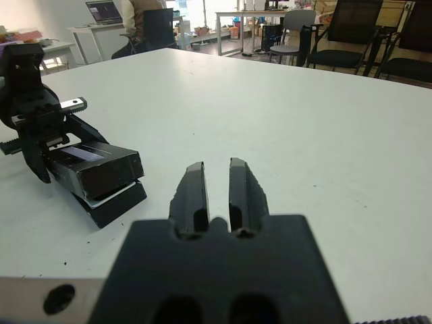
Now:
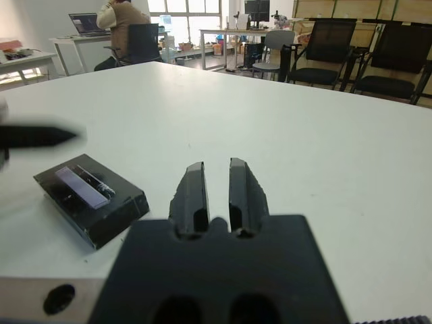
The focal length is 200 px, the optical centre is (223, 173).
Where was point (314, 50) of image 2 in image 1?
[337, 31]
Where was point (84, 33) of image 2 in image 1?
[100, 21]
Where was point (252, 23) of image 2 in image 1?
[271, 3]
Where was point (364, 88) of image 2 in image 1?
[390, 72]
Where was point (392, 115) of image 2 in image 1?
[415, 101]
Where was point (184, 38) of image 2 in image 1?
[200, 22]
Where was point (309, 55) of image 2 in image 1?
[331, 35]
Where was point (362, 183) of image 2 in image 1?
[374, 173]
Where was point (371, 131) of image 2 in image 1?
[390, 118]
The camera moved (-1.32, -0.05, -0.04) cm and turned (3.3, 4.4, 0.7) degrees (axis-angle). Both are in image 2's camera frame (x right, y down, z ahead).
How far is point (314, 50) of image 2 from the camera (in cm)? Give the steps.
Same point in image 1: (337, 31)
Lens distortion: small
Corrected for the turn = (337, 31) rotated by (-3.3, -4.4, -0.7) degrees = (312, 51)
Shift in x = 312 - 314 = -2 px, too small to triangulate
Estimated depth ~ 212.4 cm
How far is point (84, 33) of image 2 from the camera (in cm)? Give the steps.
Same point in image 1: (100, 21)
Lens distortion: small
Corrected for the turn = (100, 21) rotated by (-3.3, -4.4, -0.7) degrees = (82, 33)
Shift in x = 82 - 84 = -2 px, too small to triangulate
Estimated depth ~ 254.1 cm
